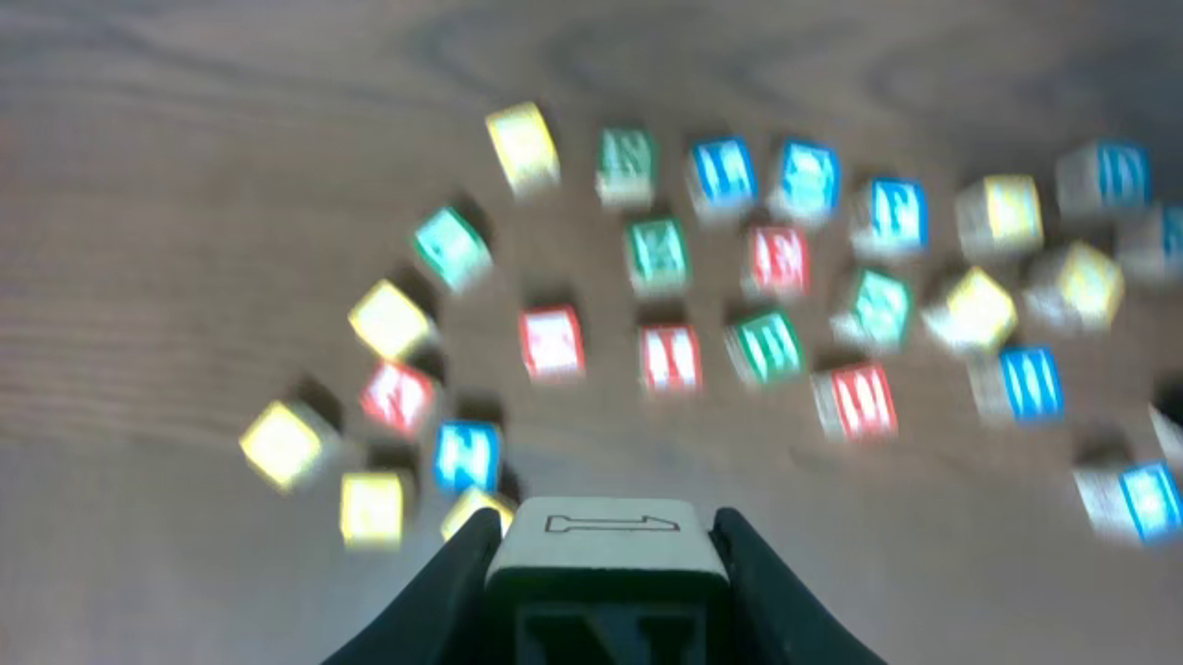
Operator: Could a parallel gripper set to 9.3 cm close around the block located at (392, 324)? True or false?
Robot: True.
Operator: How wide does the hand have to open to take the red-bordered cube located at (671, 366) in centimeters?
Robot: 3.1 cm wide.
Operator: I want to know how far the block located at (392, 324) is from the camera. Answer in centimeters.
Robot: It's roughly 32.2 cm from the lens.
